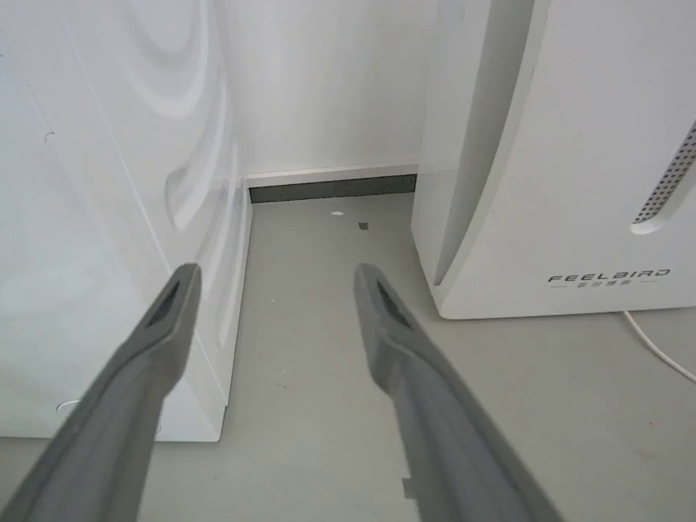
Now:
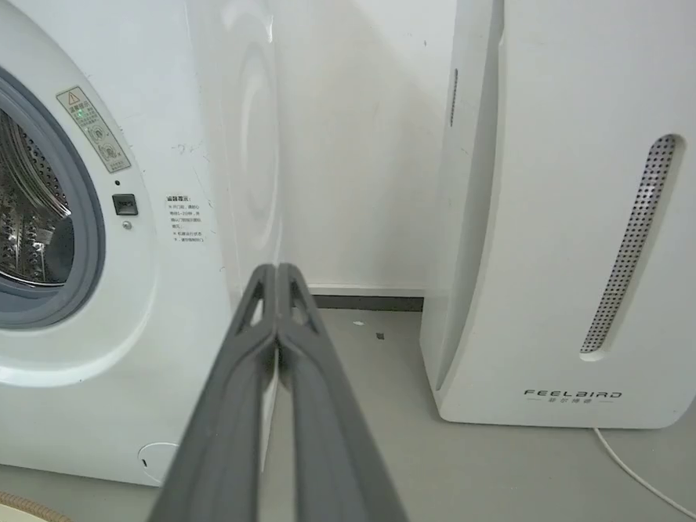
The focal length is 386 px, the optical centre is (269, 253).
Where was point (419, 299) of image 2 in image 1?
[411, 177]
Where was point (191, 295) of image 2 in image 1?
[16, 195]
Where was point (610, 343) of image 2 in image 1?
[673, 210]
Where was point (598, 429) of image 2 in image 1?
[629, 312]
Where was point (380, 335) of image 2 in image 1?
[363, 225]
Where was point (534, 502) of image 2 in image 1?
[556, 408]
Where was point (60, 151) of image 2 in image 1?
out of view
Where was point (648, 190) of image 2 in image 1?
out of view
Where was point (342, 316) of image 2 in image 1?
[317, 207]
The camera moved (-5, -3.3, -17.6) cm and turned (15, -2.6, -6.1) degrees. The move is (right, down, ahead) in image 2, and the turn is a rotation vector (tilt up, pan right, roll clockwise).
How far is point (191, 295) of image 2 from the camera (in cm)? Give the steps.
Match in image 1: (16, 195)
Lens distortion: small
Without the rotation = (16, 195) rotated by (-15, 2.6, 6.1) degrees = (45, 272)
Shift in x = 45 - 191 = -146 px
Pixels from centre = 45 - 269 = -224 px
Depth = (focal length * move right - pixels from centre * move ahead) / shift = (386 * (-5) - (-224) * (-17.6)) / (-146) = (-1930 - 3942.4) / (-146) = -5872.4 / (-146) = 40.2 cm
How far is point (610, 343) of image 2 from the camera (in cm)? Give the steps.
Match in image 1: (673, 210)
Lens distortion: too large to triangulate
Depth ~ 53.0 cm
